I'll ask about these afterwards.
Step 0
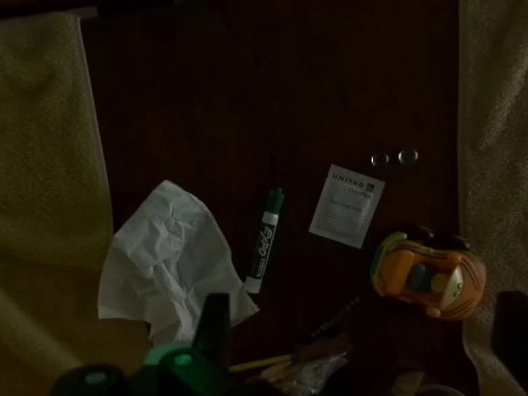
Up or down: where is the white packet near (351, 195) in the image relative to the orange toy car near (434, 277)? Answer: Up
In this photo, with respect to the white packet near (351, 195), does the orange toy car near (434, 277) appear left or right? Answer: Right
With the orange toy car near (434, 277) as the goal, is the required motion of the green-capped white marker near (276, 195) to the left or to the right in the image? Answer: Right
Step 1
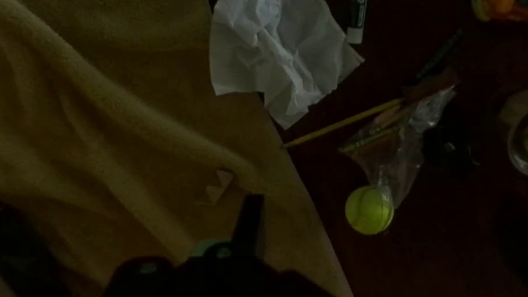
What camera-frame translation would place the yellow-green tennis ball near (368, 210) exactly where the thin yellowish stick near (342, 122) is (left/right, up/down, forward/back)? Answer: Left by 3.2 cm, then up by 11.1 cm, then forward by 0.6 cm
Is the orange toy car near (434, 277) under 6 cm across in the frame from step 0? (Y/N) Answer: N
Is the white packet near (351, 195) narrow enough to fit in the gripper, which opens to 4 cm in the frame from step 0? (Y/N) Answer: N
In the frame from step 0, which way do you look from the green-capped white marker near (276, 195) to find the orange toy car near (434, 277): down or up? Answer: Down
